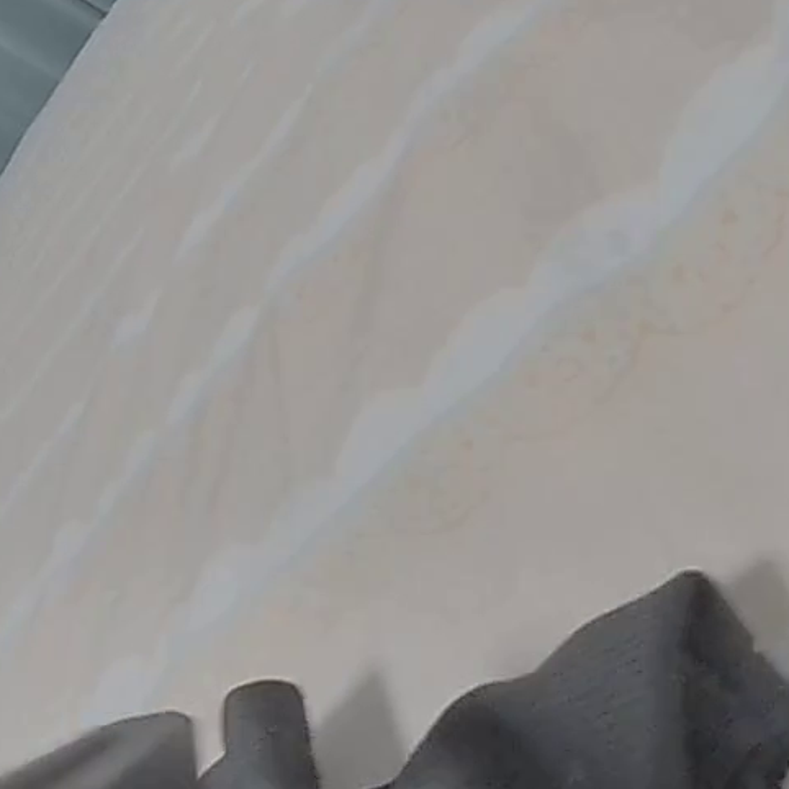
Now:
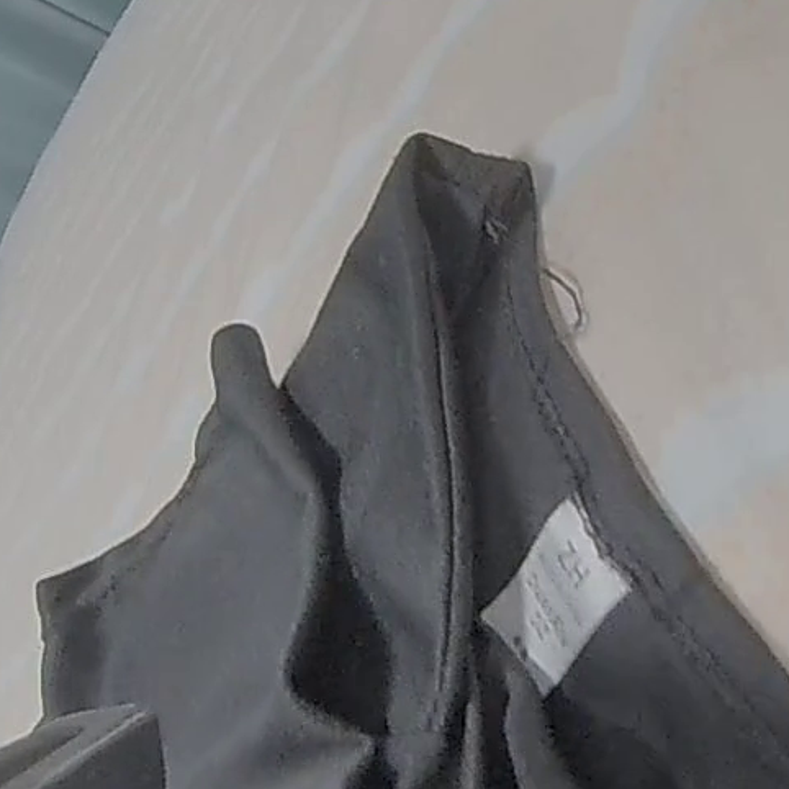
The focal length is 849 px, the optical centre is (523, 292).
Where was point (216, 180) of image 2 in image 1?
[180, 323]
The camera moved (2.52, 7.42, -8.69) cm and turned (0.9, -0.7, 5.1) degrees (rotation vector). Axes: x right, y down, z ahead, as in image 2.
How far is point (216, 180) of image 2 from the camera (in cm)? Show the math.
Same point in image 1: (180, 323)
Lens distortion: too large to triangulate
Estimated depth ≈ 36.3 cm
